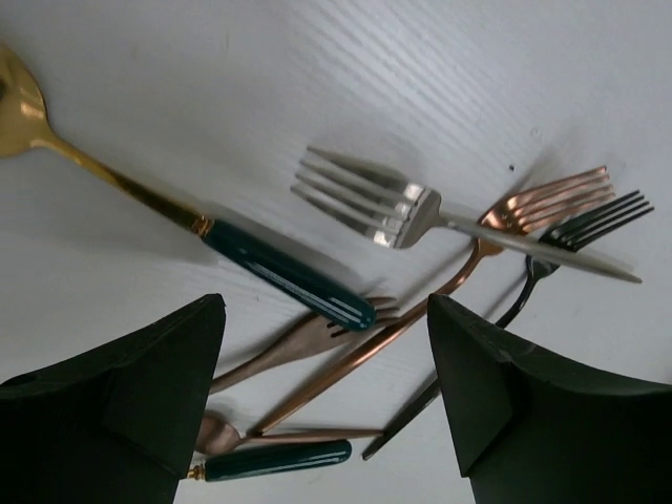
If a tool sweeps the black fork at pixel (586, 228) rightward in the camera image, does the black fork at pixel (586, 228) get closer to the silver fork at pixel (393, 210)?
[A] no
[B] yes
A
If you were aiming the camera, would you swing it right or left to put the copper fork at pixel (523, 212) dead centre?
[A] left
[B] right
B
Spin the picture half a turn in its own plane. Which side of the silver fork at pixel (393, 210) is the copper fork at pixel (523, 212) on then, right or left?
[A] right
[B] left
B
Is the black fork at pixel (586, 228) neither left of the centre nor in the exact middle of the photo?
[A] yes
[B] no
A
